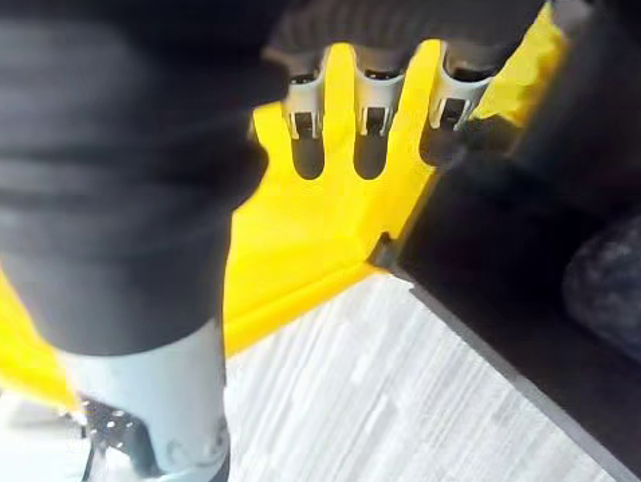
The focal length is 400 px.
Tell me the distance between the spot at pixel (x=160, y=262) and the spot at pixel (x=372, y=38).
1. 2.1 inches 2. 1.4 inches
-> 1. 2.1 inches
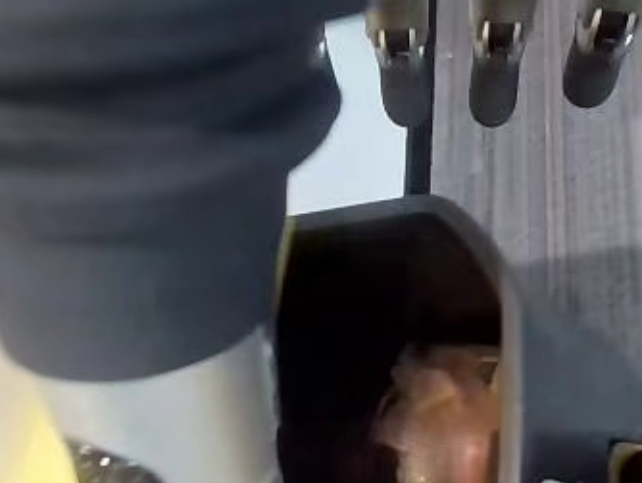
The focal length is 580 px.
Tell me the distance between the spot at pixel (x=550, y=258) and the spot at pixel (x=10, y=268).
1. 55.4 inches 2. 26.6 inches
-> 2. 26.6 inches
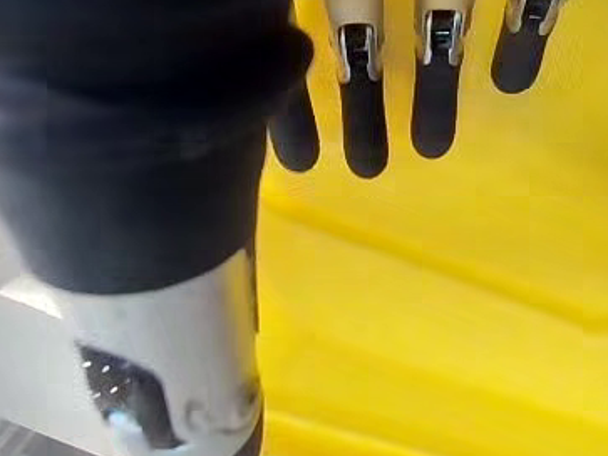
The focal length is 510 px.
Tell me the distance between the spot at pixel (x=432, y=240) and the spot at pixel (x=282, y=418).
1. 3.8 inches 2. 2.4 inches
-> 1. 3.8 inches
